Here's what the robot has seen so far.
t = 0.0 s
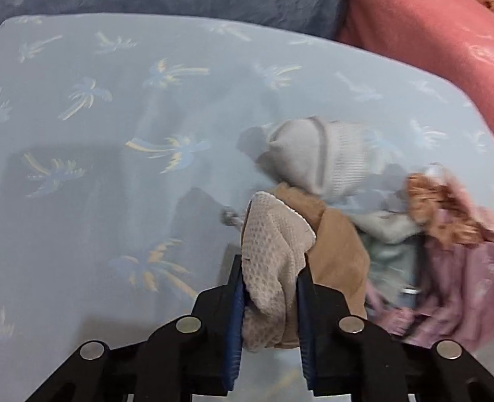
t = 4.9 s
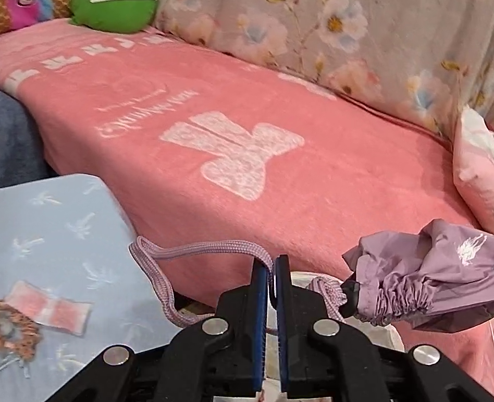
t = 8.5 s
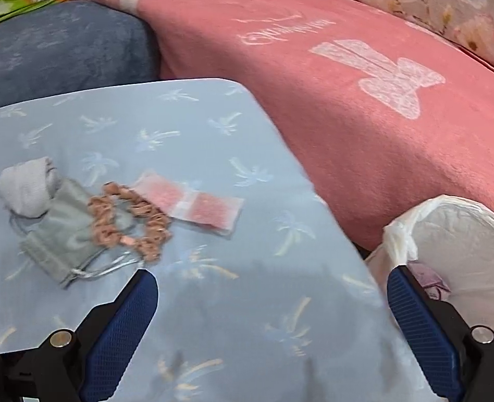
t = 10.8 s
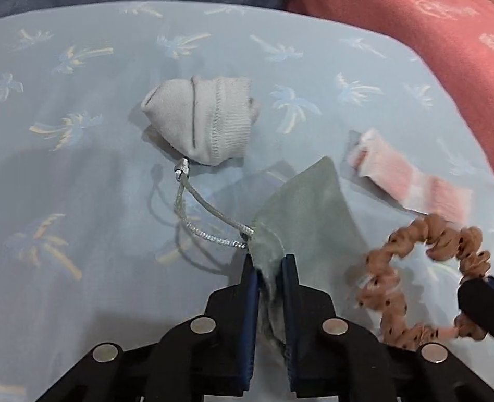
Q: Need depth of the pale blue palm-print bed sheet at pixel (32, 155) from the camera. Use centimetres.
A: 18.1
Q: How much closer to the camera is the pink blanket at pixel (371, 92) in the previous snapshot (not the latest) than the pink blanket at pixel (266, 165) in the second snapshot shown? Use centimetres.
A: 15.1
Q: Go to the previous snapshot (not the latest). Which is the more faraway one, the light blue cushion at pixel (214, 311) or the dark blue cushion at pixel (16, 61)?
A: dark blue cushion
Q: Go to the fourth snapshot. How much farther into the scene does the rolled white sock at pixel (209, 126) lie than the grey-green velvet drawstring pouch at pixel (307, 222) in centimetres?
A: 3.6
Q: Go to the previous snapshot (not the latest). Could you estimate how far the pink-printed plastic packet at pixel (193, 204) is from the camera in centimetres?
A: 29.2
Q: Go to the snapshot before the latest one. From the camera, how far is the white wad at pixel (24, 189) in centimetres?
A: 24.3
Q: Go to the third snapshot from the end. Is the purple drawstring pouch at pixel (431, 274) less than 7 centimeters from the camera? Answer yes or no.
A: No.
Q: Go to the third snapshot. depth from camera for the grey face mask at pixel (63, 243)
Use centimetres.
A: 24.5
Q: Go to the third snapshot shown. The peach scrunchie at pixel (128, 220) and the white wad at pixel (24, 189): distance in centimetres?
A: 10.7
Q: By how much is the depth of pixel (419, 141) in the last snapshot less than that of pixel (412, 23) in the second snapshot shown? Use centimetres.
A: 46.3
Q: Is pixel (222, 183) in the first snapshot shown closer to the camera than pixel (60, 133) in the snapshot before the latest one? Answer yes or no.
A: Yes.
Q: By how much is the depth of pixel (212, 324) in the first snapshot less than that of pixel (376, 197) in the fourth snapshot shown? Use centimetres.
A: 13.1
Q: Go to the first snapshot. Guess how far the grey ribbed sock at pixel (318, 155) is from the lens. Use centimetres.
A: 18.8
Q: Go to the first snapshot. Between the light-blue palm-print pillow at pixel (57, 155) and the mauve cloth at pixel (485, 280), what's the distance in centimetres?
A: 32.1
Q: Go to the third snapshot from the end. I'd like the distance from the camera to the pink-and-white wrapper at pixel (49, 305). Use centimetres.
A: 30.7
